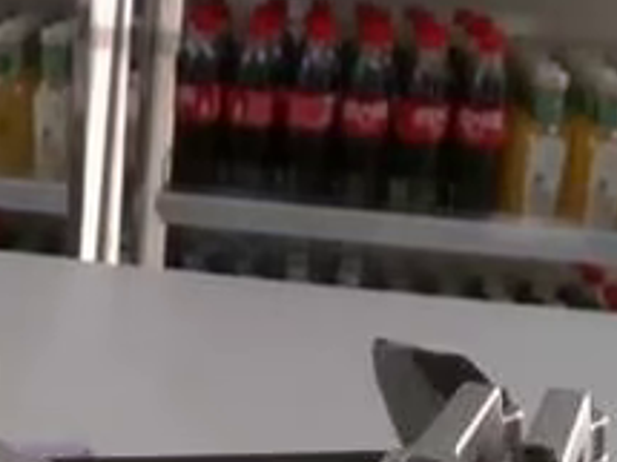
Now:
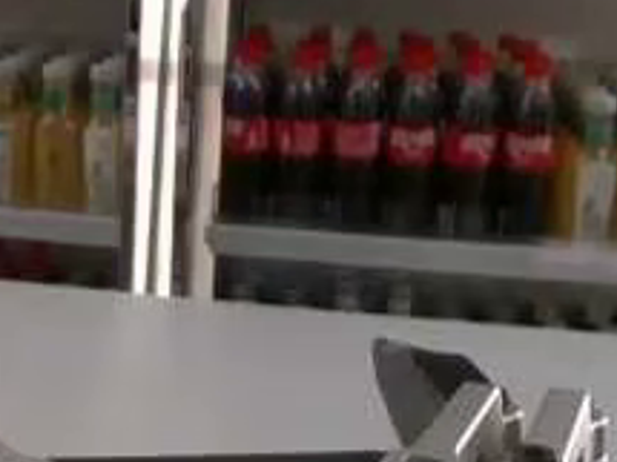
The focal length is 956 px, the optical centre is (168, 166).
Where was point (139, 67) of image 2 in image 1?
[91, 32]
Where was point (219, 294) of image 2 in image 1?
[170, 263]
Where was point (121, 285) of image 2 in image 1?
[70, 252]
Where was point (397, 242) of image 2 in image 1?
[348, 214]
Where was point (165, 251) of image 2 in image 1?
[114, 218]
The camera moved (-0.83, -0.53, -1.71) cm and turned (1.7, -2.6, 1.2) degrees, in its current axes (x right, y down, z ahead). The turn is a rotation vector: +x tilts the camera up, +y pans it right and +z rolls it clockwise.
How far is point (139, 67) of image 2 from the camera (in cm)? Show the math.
In image 1: (91, 32)
Lens distortion: small
With the camera's turn undone = (91, 32) rotated by (-1.7, 2.6, -1.2) degrees = (132, 62)
Disparity in x = 132 - 139 = -7 px, too small to triangulate
Depth ~ 111.2 cm
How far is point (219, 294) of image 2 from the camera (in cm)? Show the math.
In image 1: (170, 263)
Lens distortion: small
With the camera's turn undone = (170, 263) rotated by (-1.7, 2.6, -1.2) degrees = (216, 291)
Disparity in x = 216 - 219 = -3 px, too small to triangulate
Depth ~ 143.0 cm
